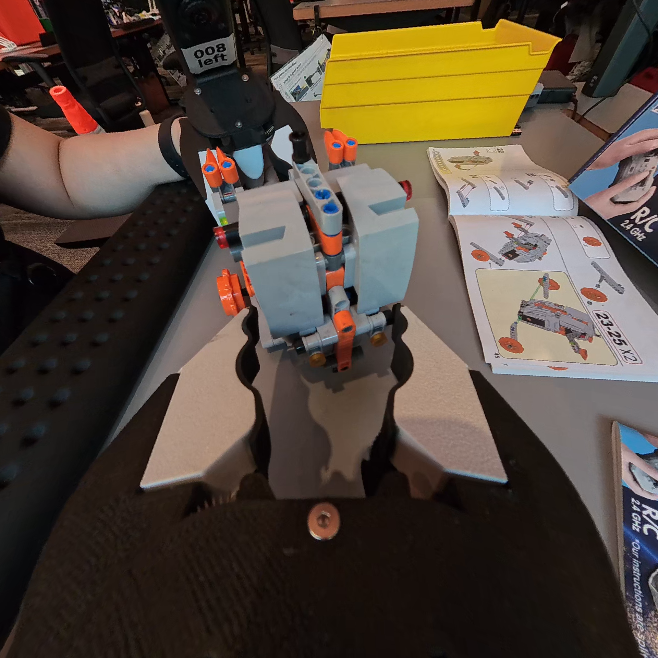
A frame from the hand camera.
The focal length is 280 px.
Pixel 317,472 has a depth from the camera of 6.0 inches.
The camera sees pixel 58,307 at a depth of 8.5 inches.
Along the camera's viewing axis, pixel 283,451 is 6.3 inches out.
